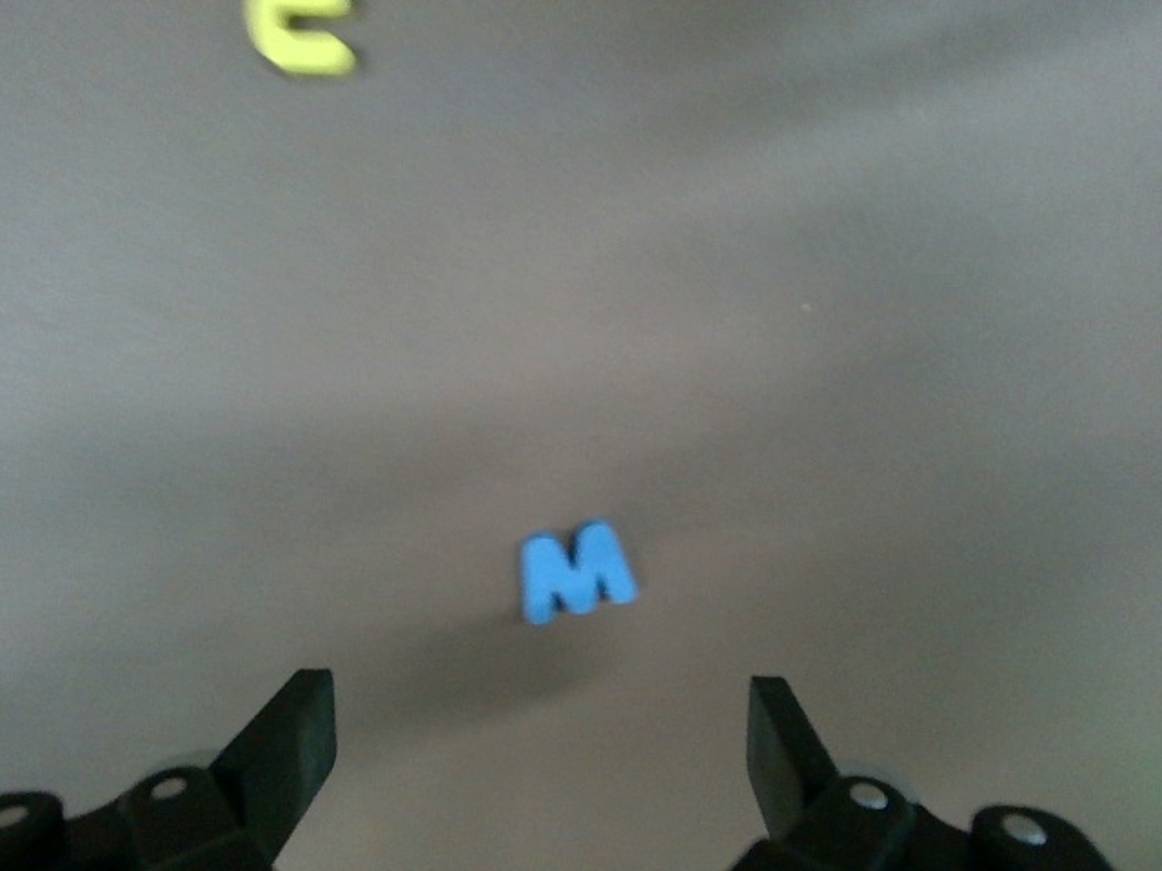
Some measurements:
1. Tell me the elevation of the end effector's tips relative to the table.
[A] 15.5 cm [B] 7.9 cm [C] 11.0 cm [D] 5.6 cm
[B]
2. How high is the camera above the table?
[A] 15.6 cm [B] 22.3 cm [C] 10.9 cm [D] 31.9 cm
[B]
